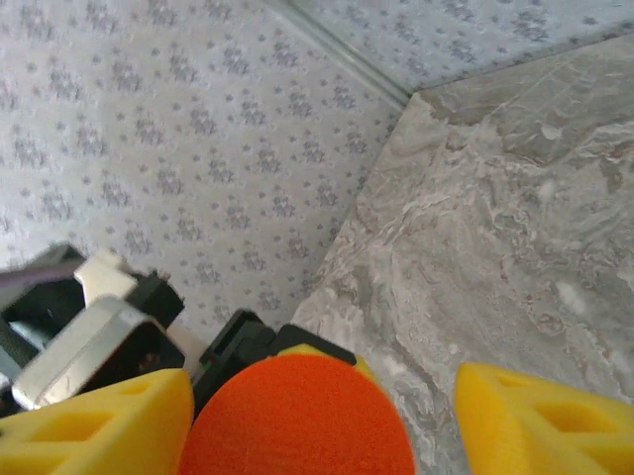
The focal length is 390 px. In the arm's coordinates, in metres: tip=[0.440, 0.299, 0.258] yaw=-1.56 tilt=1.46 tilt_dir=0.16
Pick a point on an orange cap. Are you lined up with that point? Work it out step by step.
Orange cap: at (298, 415)
Where the gripper would land if lowered vertically: (322, 384)
Error right in the picture ≈ -0.001 m
Error up in the picture ≈ -0.010 m
Picture right, in the arm's axes = (cos(yaw), sin(yaw)) = (cos(-1.56), sin(-1.56)) = (0.011, -1.000)
Picture up, in the arm's axes = (-sin(yaw), cos(yaw)) = (1.000, 0.011)
Move = error right * picture right + error up * picture up = -0.001 * (0.011, -1.000) + (-0.010) * (1.000, 0.011) = (-0.010, 0.001) m
New position = tip + move = (0.440, 0.299) + (-0.010, 0.001) = (0.430, 0.300) m
Length of the move = sqrt((-0.010)^2 + 0.001^2) = 0.010 m
Lined up (within 0.02 m)? 0.010 < 0.02, so yes
